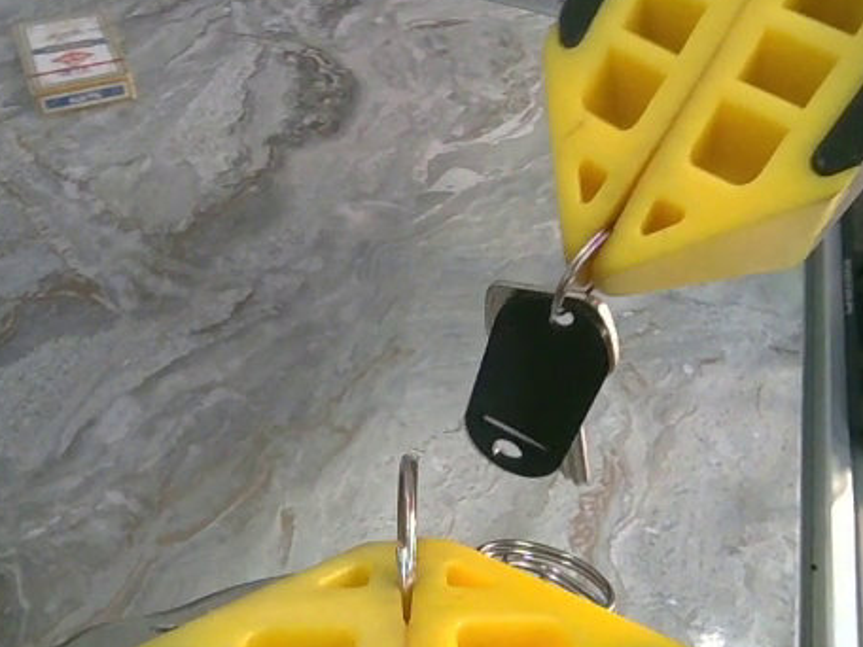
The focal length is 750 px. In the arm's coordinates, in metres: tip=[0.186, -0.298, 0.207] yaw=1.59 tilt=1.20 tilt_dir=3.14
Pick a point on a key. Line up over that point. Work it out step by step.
Key: at (544, 369)
Going straight down, the gripper lands: below the picture
Offset right in the picture ≈ 0.025 m
Offset up in the picture ≈ 0.042 m
Picture right, in the arm's axes = (cos(yaw), sin(yaw)) = (cos(1.59), sin(1.59)) = (-0.019, 1.000)
Picture up, in the arm's axes = (-sin(yaw), cos(yaw)) = (-1.000, -0.019)
Move = offset right * picture right + offset up * picture up = 0.025 * (-0.019, 1.000) + 0.042 * (-1.000, -0.019) = (-0.042, 0.024) m
Target = tip + move = (0.186, -0.298) + (-0.042, 0.024) = (0.144, -0.274) m
Length of the move = sqrt((-0.042)^2 + 0.024^2) = 0.048 m
Already lined up (within 0.02 m)? 0.048 >= 0.02, so no
